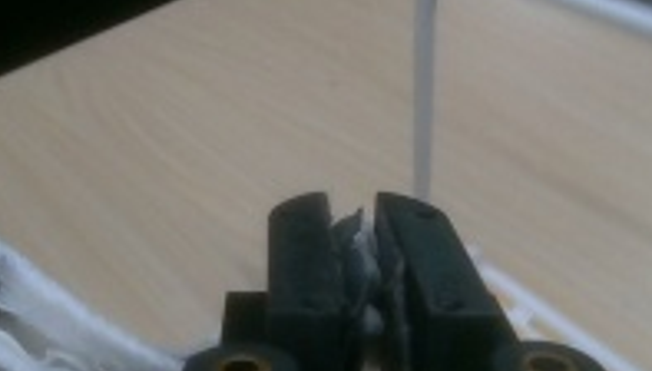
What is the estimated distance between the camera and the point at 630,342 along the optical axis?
33.6cm

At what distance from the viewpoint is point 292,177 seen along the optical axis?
16.70 inches

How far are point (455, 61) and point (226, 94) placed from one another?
0.520ft

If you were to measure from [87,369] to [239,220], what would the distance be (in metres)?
0.30

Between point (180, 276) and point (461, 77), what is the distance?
237mm

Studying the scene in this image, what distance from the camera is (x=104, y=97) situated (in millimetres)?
490

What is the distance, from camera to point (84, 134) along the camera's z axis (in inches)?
18.15

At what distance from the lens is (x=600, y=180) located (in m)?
0.41

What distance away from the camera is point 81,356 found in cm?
9.7

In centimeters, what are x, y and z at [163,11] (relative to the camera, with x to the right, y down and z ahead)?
(-13.0, -13.8, 56.9)

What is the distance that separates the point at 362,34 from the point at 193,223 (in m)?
0.21

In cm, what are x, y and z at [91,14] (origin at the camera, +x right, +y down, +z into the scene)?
(-39.9, -28.9, 120.3)

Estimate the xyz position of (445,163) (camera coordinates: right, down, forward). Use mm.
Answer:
(69, -12, 427)

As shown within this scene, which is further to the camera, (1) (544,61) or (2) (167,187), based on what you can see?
(1) (544,61)

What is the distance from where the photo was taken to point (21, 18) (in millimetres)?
1104

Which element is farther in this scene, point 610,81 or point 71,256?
point 610,81

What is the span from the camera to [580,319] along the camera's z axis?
13.64 inches

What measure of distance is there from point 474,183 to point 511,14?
188 millimetres

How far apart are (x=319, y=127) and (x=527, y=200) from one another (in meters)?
0.14

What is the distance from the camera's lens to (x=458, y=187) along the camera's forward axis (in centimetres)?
41.3

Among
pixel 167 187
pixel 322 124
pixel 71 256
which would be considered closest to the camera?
pixel 71 256

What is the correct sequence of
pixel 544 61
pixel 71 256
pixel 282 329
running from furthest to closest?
pixel 544 61
pixel 71 256
pixel 282 329

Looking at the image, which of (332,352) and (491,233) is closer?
(332,352)
